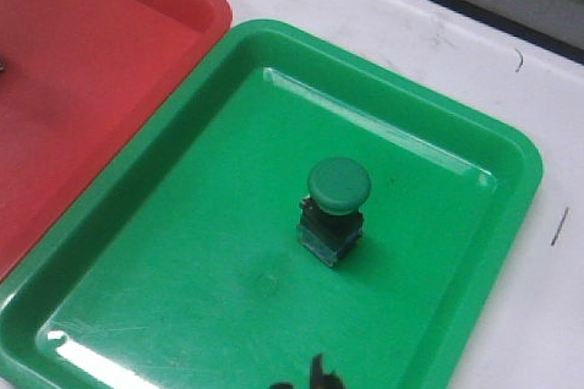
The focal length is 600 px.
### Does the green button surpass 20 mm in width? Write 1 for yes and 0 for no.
1

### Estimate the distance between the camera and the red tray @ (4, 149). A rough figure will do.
Roughly 434 mm.

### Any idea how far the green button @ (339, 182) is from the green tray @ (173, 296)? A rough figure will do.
133 mm

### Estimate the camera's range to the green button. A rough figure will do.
Close to 355 mm.

